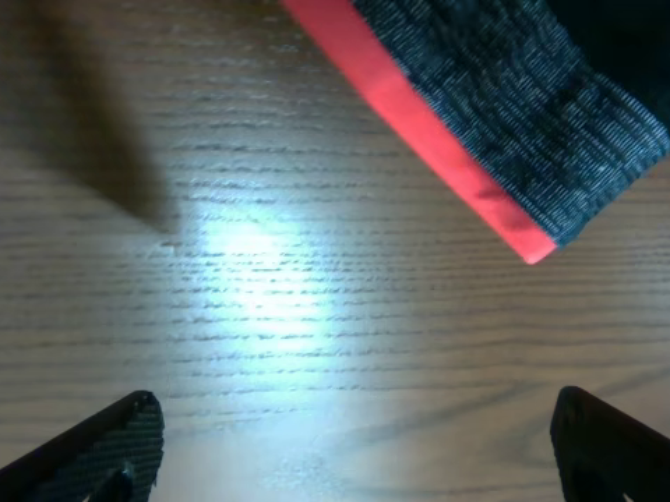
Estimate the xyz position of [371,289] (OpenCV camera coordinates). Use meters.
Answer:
(0.012, 0.012, 0.143)

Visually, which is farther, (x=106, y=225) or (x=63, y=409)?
(x=63, y=409)

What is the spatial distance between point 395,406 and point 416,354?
0.027 metres

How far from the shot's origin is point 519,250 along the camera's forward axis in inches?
4.76

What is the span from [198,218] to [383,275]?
0.188 feet

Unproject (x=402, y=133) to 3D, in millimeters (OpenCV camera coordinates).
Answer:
(16, -28, 108)

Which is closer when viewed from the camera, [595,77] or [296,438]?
[595,77]

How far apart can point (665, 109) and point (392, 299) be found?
88 mm

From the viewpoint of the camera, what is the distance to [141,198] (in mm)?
115

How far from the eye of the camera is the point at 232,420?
16.2 centimetres

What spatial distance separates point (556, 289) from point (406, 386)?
65mm

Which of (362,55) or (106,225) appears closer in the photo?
(362,55)

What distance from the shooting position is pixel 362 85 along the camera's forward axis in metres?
0.102

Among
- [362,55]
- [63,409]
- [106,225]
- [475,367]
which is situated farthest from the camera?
[475,367]

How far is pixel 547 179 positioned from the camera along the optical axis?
4.34 inches

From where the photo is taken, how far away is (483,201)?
0.116 meters

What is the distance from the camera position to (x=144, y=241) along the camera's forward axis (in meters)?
0.122

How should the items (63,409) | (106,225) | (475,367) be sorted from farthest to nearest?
(475,367)
(63,409)
(106,225)

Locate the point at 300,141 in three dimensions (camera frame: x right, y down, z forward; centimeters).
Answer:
(-0.9, -2.8, 11.5)

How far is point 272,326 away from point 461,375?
3.05 inches

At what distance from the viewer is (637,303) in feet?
0.555

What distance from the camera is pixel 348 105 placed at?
11.3 cm
